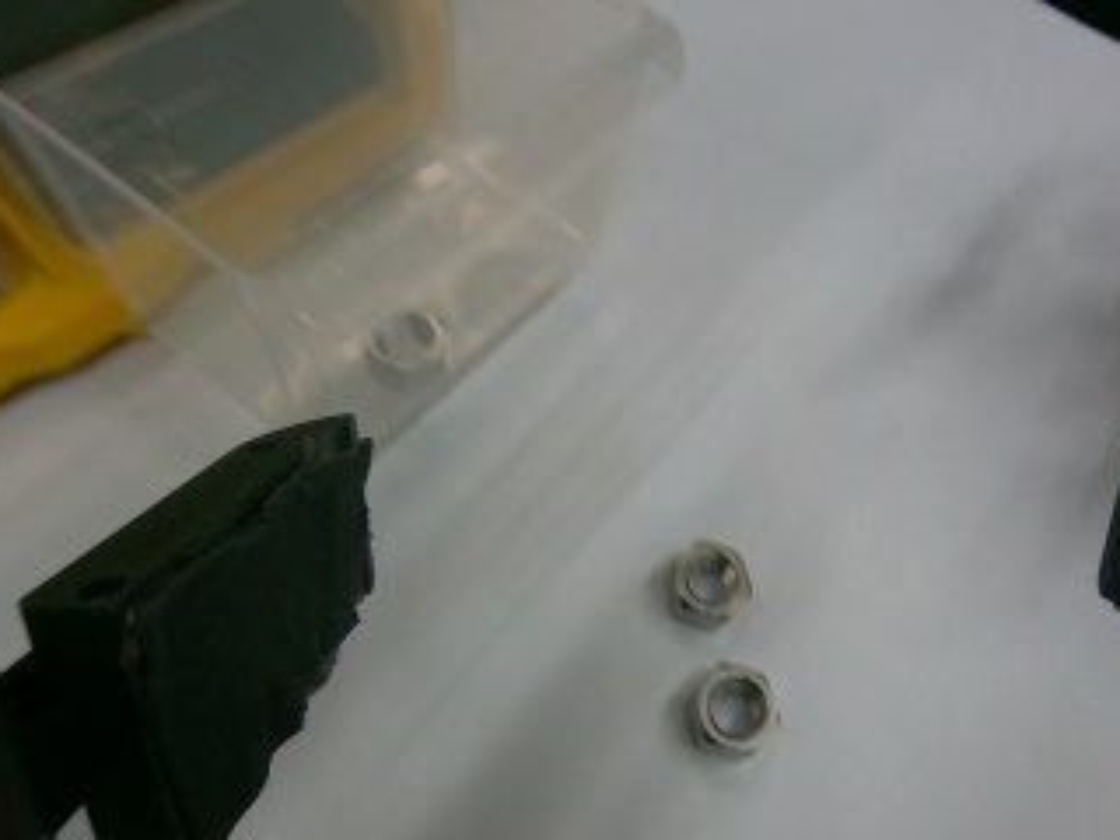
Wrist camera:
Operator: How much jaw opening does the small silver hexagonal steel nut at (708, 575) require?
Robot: Around 0.021m
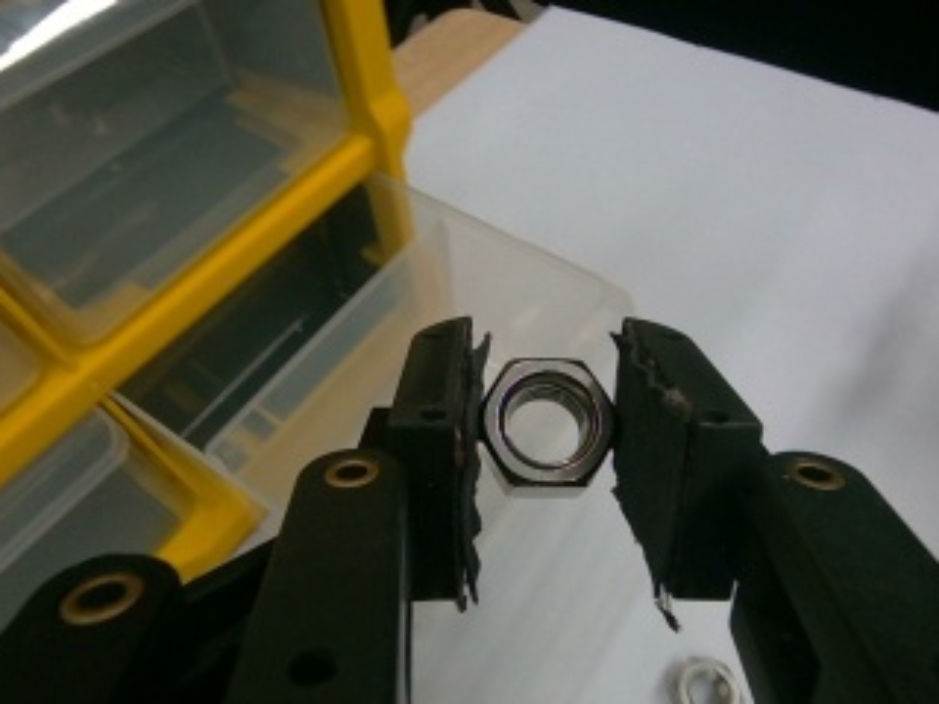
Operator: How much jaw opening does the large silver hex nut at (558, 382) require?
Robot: Around 0.018m
